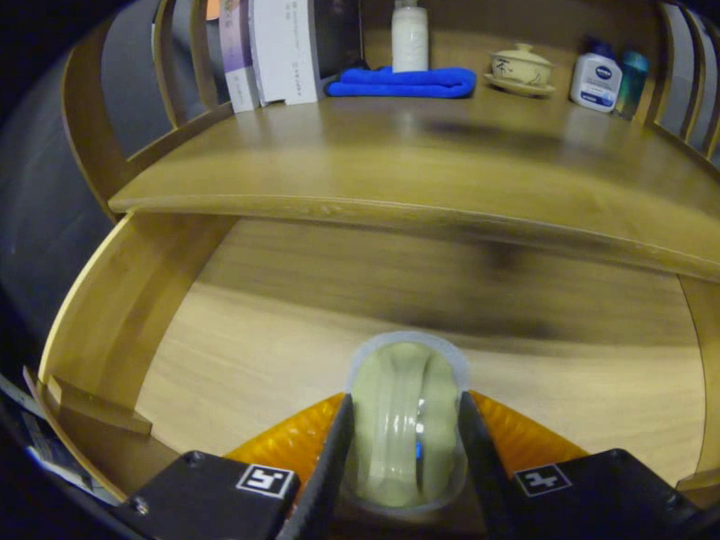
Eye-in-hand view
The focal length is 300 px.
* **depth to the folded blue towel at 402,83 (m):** 0.223
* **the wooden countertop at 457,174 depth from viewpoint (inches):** 4.4
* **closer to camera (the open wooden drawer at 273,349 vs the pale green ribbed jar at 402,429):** pale green ribbed jar
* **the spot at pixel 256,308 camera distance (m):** 0.223
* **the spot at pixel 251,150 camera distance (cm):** 16.5
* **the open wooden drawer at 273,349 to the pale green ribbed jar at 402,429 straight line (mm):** 118
